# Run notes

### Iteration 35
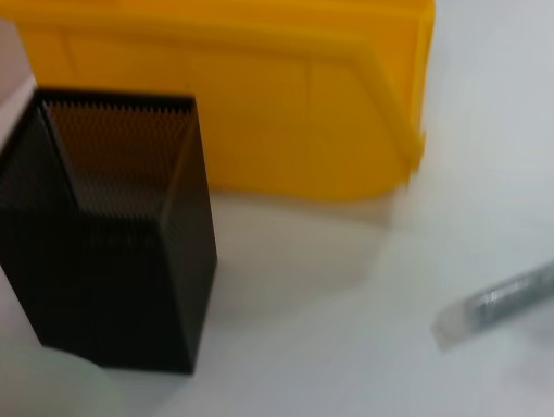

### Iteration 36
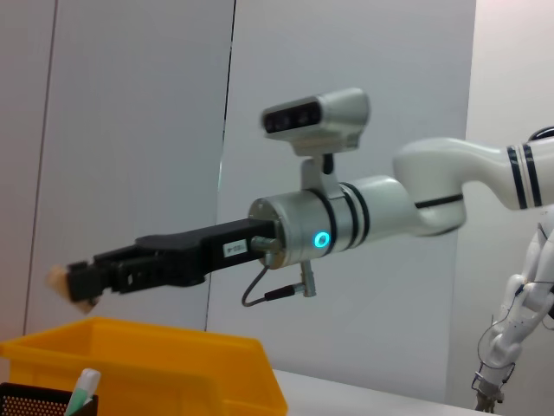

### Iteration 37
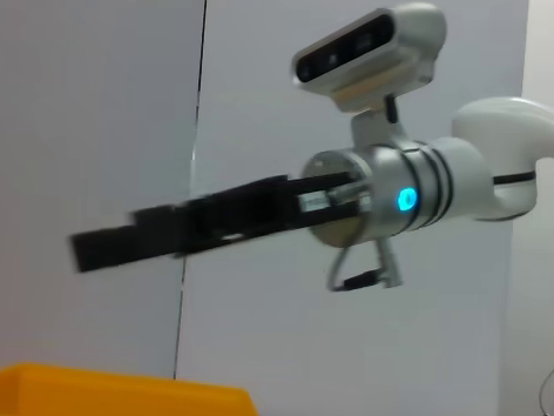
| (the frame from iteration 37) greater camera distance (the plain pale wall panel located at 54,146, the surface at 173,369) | surface at 173,369 |
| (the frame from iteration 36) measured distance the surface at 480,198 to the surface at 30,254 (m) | 2.12 |
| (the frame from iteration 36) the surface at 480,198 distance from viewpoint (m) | 2.32 |
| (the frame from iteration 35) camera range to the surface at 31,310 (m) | 0.29 |
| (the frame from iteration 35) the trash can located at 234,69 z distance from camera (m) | 0.33 |
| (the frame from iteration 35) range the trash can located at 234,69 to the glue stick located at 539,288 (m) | 0.19 |
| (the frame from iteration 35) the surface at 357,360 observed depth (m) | 0.33 |
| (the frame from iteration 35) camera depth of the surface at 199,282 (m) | 0.31 |
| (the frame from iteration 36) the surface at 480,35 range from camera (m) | 2.30 |
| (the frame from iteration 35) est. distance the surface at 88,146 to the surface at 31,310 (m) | 0.08 |
